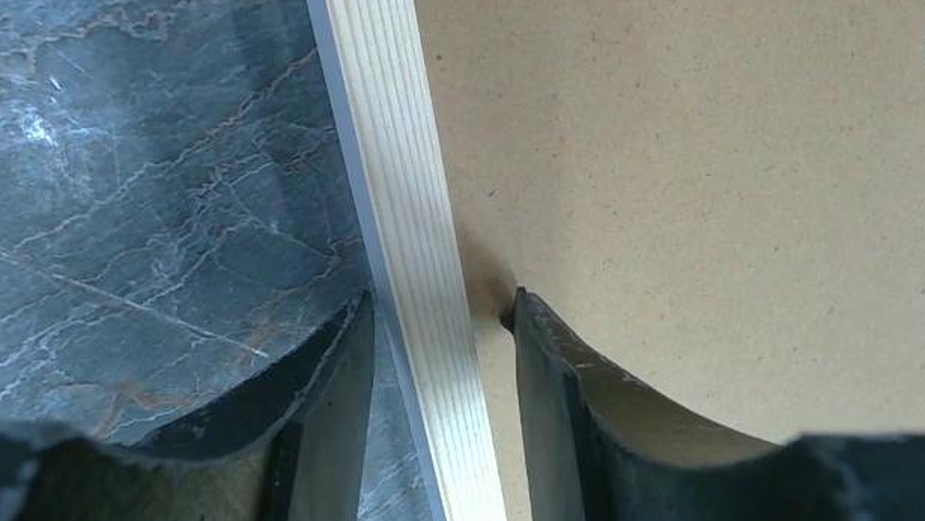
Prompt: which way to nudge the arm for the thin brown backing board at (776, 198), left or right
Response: right

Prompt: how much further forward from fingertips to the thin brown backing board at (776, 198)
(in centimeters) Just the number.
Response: 3.8

